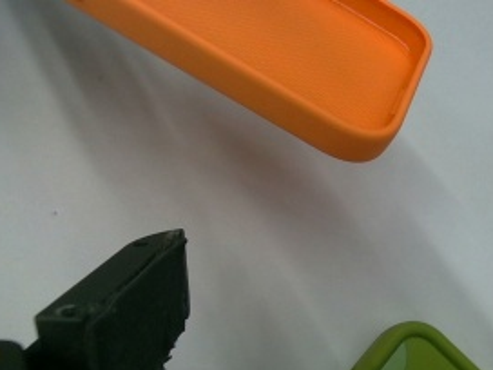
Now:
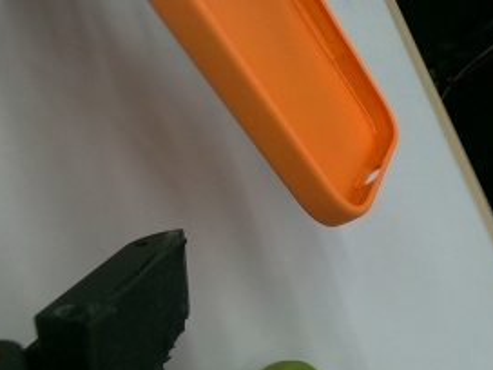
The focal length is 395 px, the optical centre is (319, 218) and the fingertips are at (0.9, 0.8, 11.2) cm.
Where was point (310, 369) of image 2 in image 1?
[426, 326]
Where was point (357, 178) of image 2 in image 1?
[394, 104]
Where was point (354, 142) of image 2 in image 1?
[386, 71]
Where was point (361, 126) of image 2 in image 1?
[393, 52]
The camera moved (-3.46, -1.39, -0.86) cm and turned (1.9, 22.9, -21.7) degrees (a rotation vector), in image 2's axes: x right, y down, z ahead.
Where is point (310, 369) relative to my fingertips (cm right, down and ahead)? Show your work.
Match in image 1: (426, 326)
Lens distortion: small
With the camera's turn undone = (426, 326) rotated by (-1.9, -22.9, 21.7) degrees = (219, 342)
Shift in x = 219 − 310 = -91 px
Pixels from centre = 219 − 319 = -100 px
Depth = (focal length × move right − pixels from centre × move ahead) / shift = (395 × (-3.46) − (-100) × (-0.86)) / (-91) = (-1366.7 − 86) / (-91) = -1452.7 / (-91) = 16.0 cm
Right of the camera = (x − centre x) × depth / focal length = (310 − 319) × 16.0 / 395 = -0.4 cm
Down from the camera = (y − centre y) × depth / focal length = (369 − 218) × 16.0 / 395 = 6.1 cm
From the fingertips = (right, down, depth) − fingertips = (-0.4, 6.1, 16.0) − (0.9, 0.8, 11.2) = (-1.3, 5.3, 4.8) cm
Between the fingers? no
